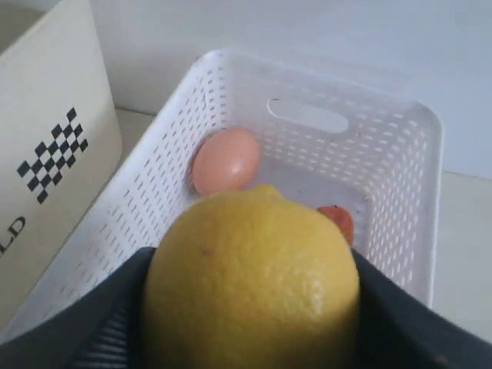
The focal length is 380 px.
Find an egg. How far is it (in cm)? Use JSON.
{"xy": [225, 159], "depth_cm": 25.2}
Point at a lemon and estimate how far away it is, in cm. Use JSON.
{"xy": [254, 261], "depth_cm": 8.2}
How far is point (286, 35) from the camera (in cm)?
23.4
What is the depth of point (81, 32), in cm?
18.7
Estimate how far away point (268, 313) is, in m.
0.08
